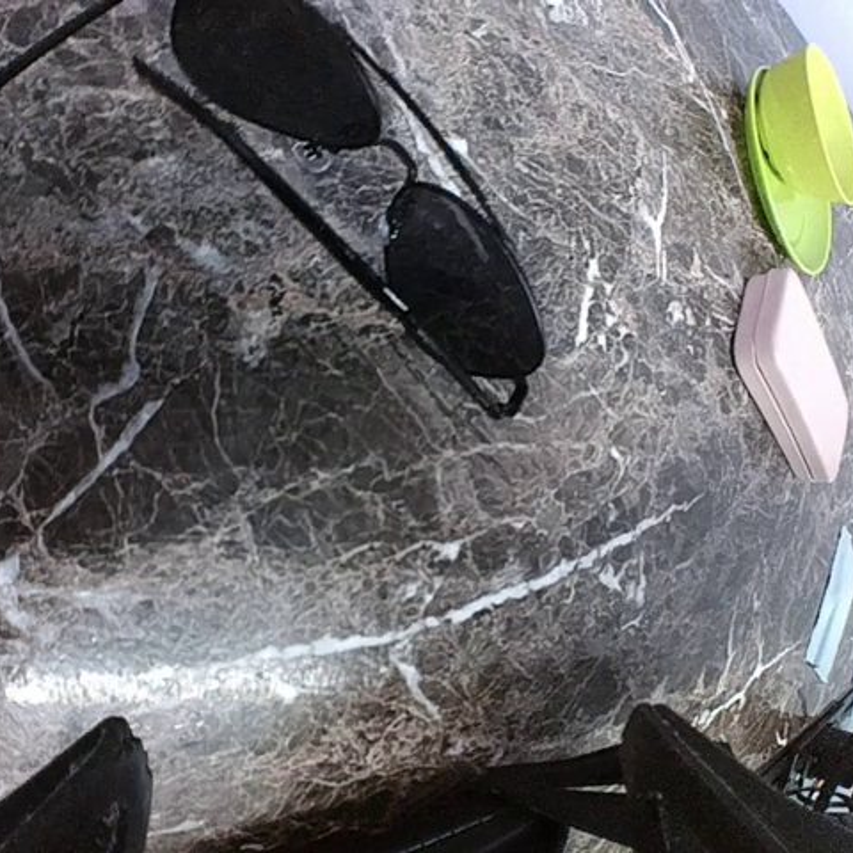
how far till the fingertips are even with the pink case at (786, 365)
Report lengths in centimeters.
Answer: 21.3 cm
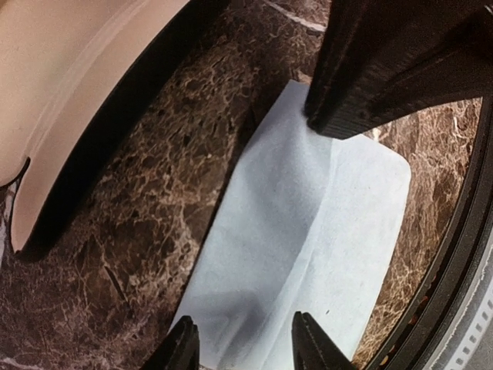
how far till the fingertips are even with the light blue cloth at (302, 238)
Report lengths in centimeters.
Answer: 3.4 cm
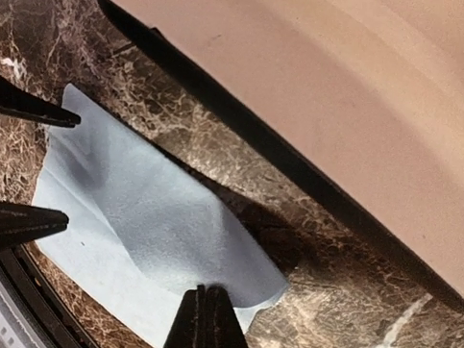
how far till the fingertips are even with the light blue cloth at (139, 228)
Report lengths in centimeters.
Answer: 3.4 cm
